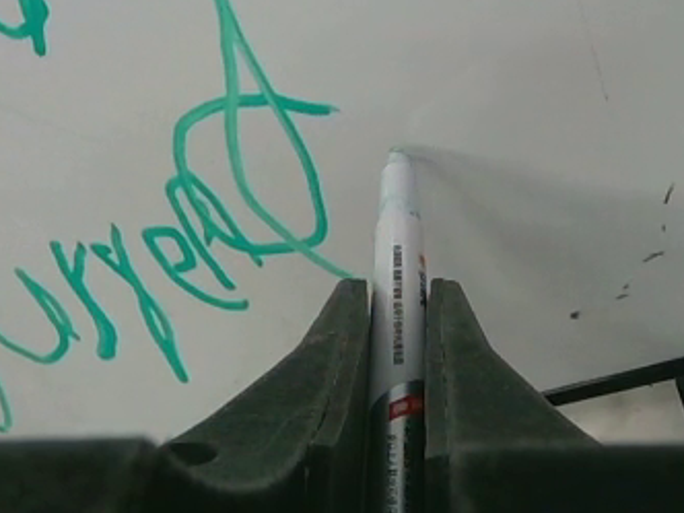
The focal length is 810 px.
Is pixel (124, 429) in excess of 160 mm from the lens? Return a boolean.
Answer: True
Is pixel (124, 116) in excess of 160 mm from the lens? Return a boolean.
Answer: True
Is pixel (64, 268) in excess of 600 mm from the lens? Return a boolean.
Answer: False
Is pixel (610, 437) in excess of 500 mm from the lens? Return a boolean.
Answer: False
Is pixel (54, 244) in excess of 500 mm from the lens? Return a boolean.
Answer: False
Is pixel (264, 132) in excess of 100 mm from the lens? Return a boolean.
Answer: True
